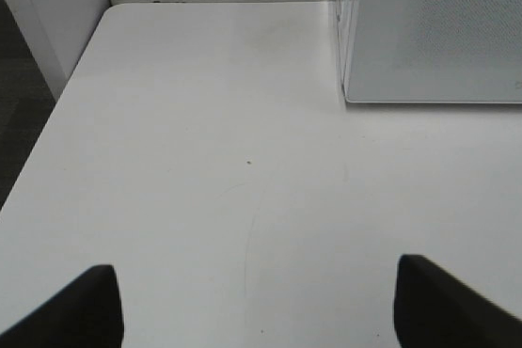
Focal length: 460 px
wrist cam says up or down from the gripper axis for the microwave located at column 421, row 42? up
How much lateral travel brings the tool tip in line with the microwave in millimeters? 166 millimeters right
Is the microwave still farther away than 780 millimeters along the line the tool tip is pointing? nope
